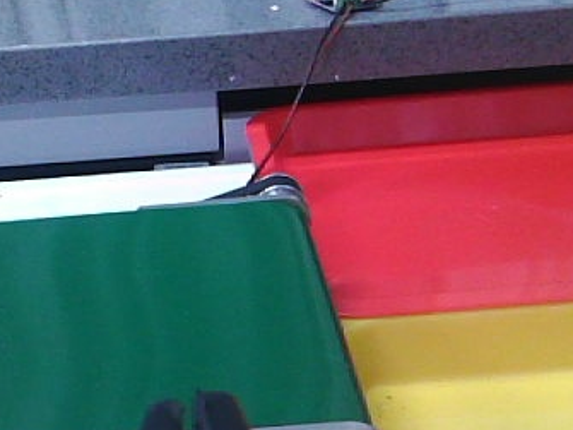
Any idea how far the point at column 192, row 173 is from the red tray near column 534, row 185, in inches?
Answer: 8.7 in.
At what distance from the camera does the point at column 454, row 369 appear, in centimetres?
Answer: 38.1 cm.
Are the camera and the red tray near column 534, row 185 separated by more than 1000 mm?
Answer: No.
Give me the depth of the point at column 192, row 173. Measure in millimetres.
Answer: 584 mm.
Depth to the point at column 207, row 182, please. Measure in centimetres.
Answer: 57.3 cm.
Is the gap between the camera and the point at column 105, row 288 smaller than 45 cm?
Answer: Yes.
